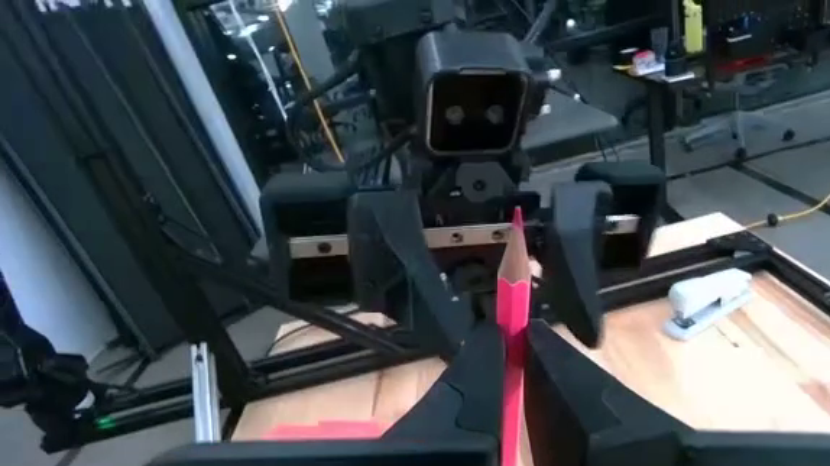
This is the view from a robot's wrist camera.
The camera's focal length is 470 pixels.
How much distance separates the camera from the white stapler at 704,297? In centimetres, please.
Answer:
55.3 cm
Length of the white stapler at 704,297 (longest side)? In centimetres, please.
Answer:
11.3 cm
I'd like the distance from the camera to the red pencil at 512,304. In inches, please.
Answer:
3.9 in
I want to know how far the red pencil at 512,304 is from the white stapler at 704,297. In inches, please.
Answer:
20.8 in
